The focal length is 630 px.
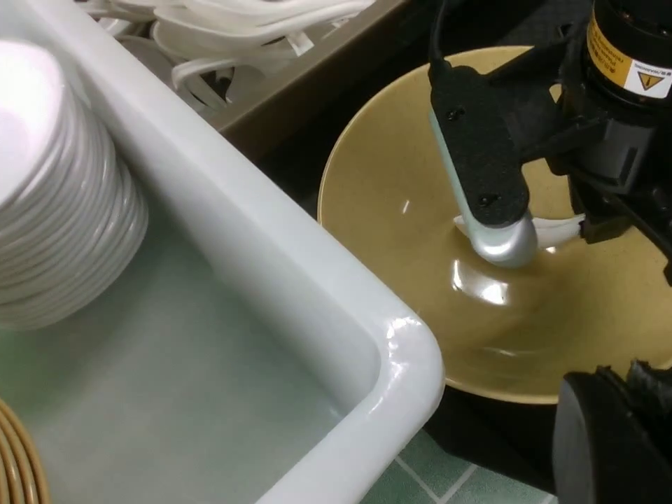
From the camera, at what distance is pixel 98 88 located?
346 mm

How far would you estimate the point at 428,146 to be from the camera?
0.403m

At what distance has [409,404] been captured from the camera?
0.767 feet

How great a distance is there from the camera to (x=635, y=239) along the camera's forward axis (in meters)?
0.361

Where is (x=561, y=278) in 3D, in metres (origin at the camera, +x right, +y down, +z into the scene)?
(0.141, 0.017, 0.388)

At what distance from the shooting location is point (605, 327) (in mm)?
341

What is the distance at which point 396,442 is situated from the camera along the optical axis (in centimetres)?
23.1

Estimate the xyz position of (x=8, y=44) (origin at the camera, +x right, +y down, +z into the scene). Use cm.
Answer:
(-17.0, -10.8, 34.4)

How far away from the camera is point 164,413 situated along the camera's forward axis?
38.7 centimetres

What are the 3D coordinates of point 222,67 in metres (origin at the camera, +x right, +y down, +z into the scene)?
(-0.079, -0.130, 0.455)

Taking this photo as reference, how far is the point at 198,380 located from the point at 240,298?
0.057 m

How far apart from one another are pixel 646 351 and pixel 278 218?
0.632 feet

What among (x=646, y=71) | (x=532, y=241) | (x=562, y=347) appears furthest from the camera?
(x=562, y=347)

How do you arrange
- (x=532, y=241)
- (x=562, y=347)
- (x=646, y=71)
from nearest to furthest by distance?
1. (x=646, y=71)
2. (x=532, y=241)
3. (x=562, y=347)

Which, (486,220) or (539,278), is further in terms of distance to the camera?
(539,278)

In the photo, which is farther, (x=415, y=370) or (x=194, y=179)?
(x=194, y=179)

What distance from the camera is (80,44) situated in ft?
1.123

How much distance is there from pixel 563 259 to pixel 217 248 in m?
0.214

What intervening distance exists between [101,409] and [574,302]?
0.292 meters

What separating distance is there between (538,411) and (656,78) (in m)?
0.210

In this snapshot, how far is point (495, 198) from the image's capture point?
250 mm

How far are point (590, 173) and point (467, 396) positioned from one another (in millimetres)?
151

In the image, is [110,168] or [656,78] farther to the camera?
[110,168]
